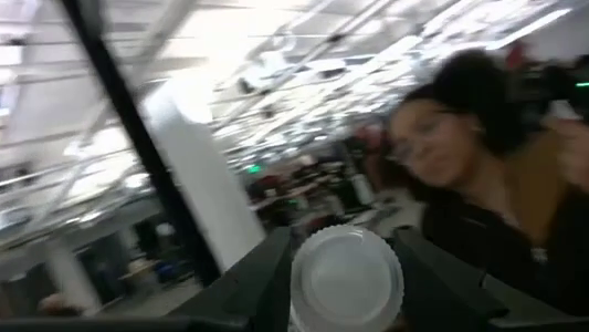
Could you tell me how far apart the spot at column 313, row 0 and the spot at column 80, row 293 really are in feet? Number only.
15
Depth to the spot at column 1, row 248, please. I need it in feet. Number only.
15
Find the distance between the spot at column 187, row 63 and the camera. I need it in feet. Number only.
14
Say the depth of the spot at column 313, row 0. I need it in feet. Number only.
14
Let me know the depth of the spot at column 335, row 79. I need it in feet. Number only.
17
